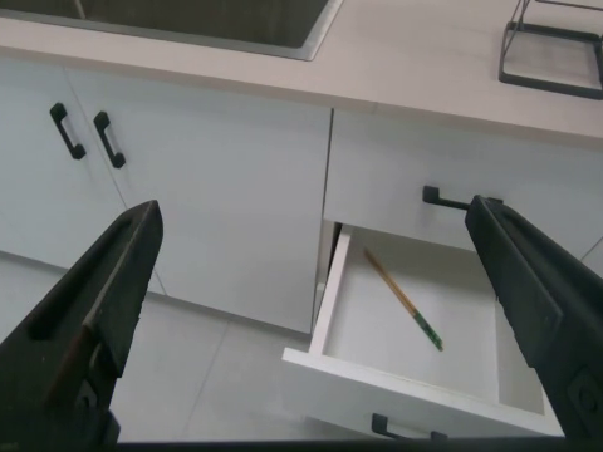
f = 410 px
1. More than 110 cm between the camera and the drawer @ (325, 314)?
no
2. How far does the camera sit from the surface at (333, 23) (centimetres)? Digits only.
59.6
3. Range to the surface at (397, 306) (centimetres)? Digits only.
77.3
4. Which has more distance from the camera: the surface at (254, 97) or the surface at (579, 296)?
surface at (254, 97)
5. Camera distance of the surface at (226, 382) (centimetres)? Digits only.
103.3
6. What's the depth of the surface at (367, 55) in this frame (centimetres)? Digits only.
54.5
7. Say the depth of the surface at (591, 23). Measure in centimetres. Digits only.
62.0
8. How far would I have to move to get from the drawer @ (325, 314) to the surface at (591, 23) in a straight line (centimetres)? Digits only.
58.2
